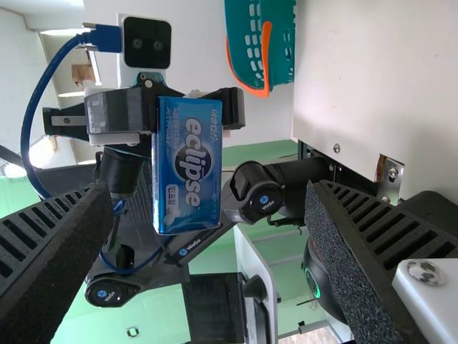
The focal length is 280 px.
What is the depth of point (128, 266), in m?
0.458
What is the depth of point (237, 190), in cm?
47.1
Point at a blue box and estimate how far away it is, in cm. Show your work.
Pixel: (187, 147)
Edges: (185, 232), (187, 98)
Span in pixels = sqrt((187 - 185)^2 + (232 - 98)^2) = 134 px
Physical span ≈ 7.5 cm
Depth = focal length * physical span / span in pixels = 280 * 7.5 / 134 = 15.7 cm
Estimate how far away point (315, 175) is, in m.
0.473
